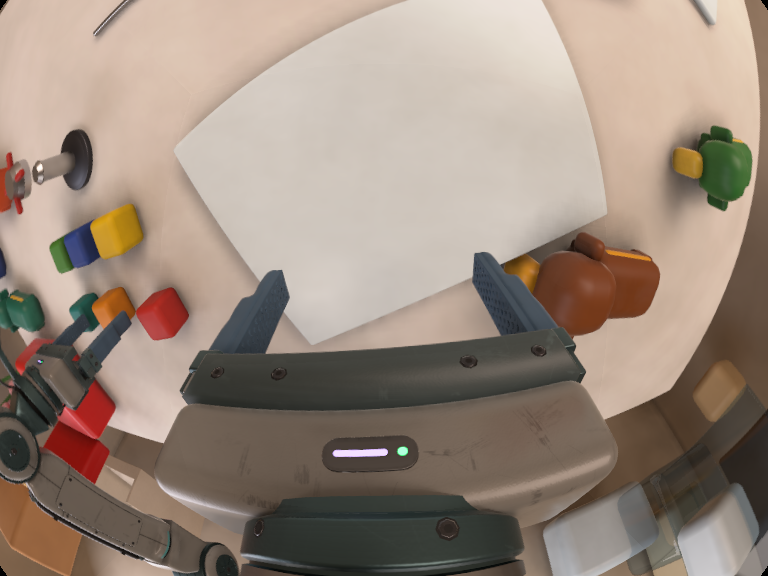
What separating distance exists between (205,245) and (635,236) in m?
0.51

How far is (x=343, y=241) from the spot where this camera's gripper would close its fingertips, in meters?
0.08

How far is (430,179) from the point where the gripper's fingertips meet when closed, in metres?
0.10

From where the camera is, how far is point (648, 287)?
223mm

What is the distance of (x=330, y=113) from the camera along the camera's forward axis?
0.588ft

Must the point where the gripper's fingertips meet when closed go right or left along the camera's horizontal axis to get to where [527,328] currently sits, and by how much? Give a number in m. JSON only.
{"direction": "right", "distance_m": 0.057}

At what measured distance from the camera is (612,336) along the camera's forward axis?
0.34 metres

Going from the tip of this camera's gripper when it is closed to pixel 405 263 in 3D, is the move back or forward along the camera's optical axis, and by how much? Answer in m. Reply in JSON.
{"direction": "forward", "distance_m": 0.080}

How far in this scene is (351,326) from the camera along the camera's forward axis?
0.28 metres

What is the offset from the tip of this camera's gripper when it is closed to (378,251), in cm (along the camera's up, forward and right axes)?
(2.3, 7.4, -0.1)

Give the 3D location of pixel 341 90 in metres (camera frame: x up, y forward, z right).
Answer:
(0.142, 0.171, -0.031)

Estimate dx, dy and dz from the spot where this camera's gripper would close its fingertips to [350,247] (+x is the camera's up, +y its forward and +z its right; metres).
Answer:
(0.026, 0.072, -0.025)

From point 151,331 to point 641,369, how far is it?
82.7 cm

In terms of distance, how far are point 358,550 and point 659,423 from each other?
257.3 centimetres

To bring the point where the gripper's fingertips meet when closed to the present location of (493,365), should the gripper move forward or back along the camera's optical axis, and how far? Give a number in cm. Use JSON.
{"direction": "back", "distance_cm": 9.6}

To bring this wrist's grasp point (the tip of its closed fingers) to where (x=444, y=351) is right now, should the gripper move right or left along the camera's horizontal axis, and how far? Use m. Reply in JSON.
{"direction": "right", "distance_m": 0.019}

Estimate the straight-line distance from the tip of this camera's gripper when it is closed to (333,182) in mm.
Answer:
93

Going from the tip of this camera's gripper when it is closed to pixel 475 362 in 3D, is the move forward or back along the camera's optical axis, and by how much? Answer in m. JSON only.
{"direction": "back", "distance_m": 0.095}

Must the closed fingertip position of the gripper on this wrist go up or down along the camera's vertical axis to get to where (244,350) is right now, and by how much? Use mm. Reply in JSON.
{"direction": "down", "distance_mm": 33}

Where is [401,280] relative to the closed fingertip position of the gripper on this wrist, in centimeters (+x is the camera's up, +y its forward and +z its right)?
(-0.1, 8.9, 1.9)
